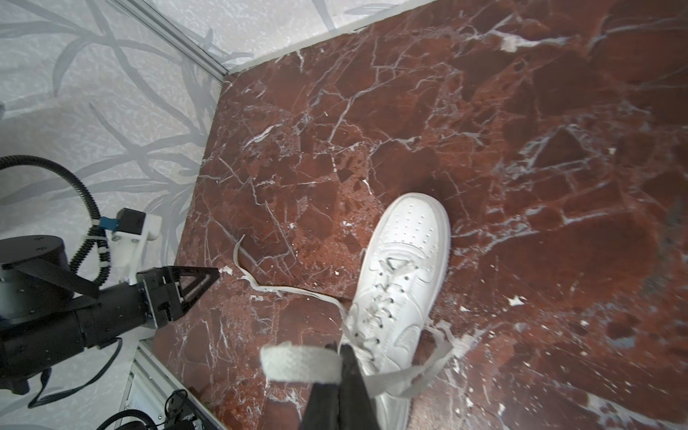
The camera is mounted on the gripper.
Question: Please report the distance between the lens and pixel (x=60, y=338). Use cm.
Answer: about 24.4 cm

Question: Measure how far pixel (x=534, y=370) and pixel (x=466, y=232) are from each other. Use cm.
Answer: about 13.8 cm

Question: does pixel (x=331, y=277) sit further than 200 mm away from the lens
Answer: yep

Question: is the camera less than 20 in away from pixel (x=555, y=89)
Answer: yep

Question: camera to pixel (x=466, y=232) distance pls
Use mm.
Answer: about 289 mm

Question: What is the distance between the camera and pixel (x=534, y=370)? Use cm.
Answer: about 23.5 cm

